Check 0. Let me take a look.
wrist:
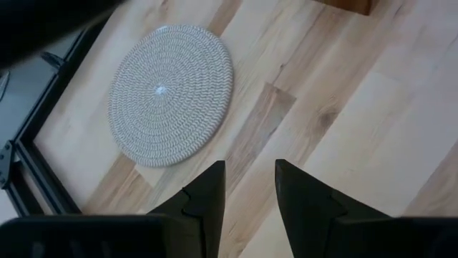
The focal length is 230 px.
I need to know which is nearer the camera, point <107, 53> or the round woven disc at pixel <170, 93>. The round woven disc at pixel <170, 93>.
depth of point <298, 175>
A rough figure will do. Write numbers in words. Nine centimetres.
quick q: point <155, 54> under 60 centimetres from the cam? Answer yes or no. Yes.
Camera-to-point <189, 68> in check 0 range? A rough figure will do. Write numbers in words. Thirty centimetres.
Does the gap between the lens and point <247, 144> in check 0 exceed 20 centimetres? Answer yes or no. Yes.
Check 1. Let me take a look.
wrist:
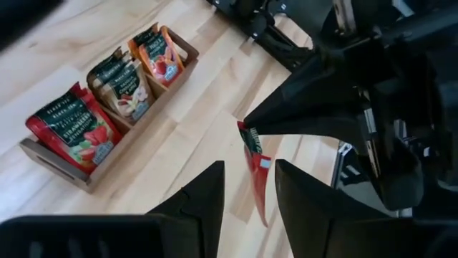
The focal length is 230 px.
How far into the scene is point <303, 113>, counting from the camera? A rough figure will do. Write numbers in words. Sixteen centimetres.
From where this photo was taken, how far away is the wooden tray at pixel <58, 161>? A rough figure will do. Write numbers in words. Twenty-two centimetres.
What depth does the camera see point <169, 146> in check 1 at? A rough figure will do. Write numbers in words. Thirty-five centimetres.
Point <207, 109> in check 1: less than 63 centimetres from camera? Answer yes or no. Yes.
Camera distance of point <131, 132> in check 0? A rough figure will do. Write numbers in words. Thirty-two centimetres.
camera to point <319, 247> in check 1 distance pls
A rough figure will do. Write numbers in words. Six centimetres.
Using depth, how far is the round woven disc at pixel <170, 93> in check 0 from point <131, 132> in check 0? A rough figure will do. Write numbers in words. Eight centimetres.
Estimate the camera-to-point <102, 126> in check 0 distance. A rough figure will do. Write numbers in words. Thirty-five centimetres.
